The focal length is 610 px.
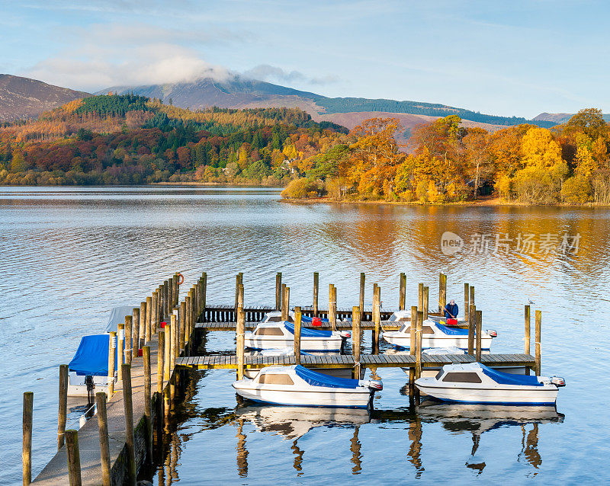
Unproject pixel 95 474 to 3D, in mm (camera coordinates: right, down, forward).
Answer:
(-4730, 5230, 13688)

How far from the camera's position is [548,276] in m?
47.1

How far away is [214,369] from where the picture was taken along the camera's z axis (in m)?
24.4

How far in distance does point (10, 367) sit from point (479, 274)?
113 ft

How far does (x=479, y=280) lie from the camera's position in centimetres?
4509

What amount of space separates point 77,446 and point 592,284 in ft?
133

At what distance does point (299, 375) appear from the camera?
21.2 metres

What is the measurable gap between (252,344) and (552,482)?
47.0 feet

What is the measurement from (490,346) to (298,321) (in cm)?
1088

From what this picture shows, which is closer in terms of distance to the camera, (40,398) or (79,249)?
(40,398)

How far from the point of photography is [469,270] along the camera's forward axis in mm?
49531

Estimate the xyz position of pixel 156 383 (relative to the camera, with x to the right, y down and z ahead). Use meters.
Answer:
(-5.02, 4.76, 20.48)

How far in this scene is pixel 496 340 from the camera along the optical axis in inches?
1180

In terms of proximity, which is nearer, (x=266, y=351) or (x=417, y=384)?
(x=417, y=384)

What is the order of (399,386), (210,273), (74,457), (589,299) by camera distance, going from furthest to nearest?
(210,273) → (589,299) → (399,386) → (74,457)

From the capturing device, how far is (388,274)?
47469mm

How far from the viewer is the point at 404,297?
31625mm

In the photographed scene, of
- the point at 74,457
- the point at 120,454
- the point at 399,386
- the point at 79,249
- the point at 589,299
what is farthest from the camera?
the point at 79,249

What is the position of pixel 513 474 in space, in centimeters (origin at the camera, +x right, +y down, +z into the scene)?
(591, 656, 1717)

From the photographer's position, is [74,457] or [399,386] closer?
[74,457]

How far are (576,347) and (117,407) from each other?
21.4 m

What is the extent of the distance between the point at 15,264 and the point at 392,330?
35038mm

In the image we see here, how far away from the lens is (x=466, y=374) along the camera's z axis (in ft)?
71.5
